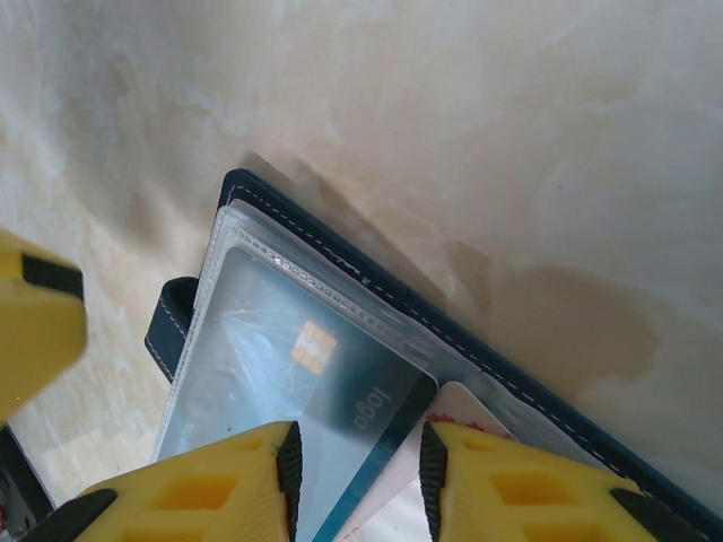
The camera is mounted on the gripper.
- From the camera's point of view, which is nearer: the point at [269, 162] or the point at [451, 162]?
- the point at [451, 162]
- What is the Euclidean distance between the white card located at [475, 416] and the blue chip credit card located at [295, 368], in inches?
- about 1.6 inches
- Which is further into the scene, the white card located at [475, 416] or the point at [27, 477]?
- the point at [27, 477]
